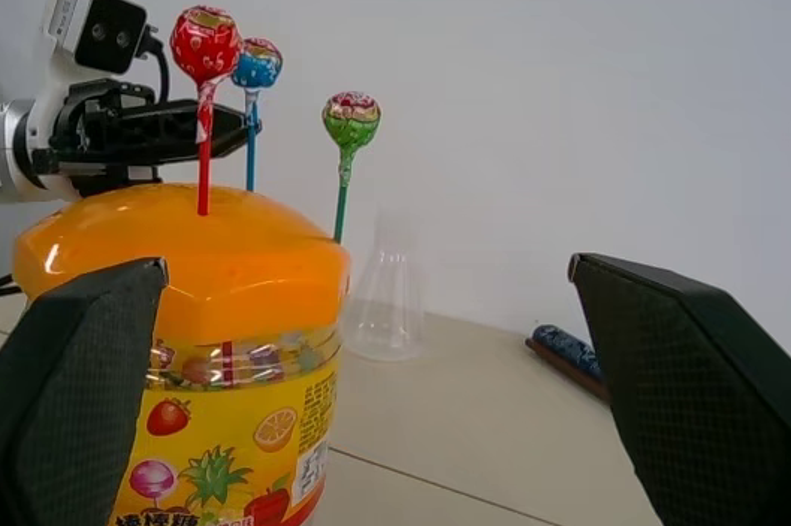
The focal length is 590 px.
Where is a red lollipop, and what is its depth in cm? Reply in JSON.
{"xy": [205, 39], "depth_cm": 21.7}
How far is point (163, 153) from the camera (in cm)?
29.1
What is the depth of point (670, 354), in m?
0.07
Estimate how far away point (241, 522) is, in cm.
22.5
